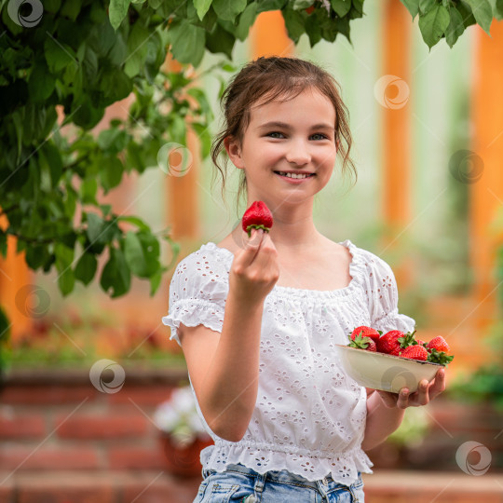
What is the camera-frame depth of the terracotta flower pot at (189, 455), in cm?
570.0
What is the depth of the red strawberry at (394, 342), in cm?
321.2
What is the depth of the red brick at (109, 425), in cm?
637.1
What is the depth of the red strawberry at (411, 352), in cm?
319.6
